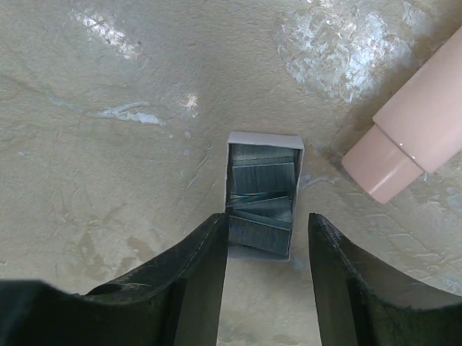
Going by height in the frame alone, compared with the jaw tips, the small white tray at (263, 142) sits higher.
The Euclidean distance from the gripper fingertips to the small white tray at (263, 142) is 3.2cm.
